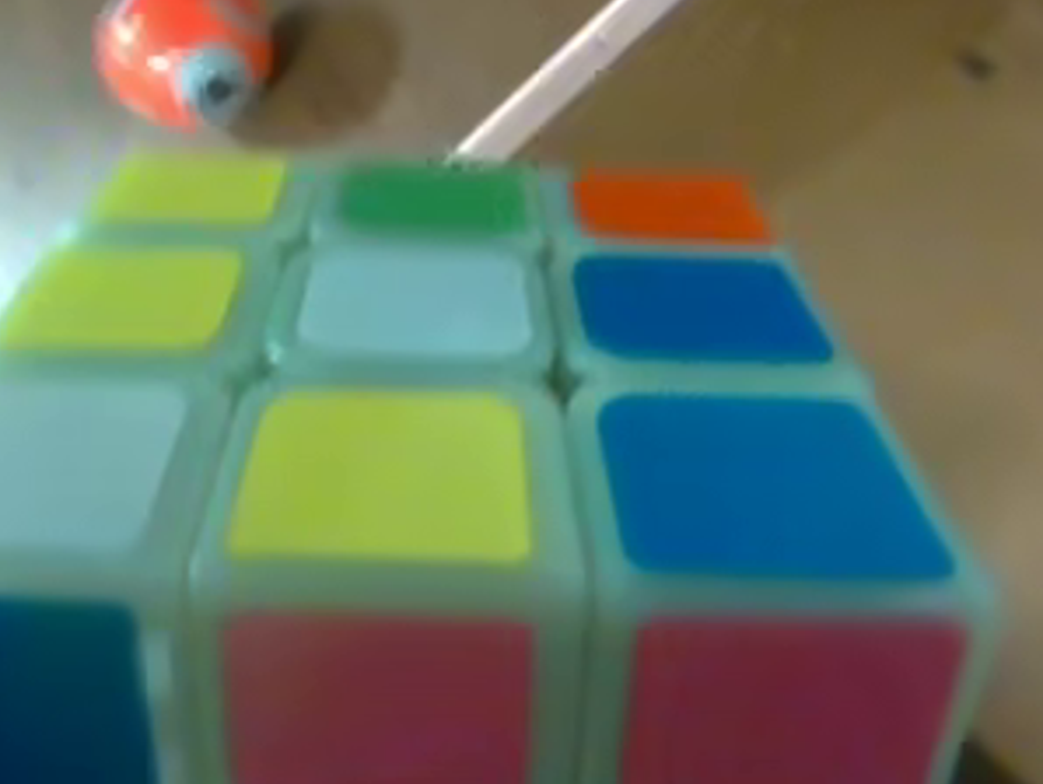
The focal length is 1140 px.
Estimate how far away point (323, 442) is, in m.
0.07
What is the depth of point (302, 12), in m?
0.42
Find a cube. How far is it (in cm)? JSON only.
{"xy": [390, 589], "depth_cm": 5.5}
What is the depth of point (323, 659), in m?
0.06
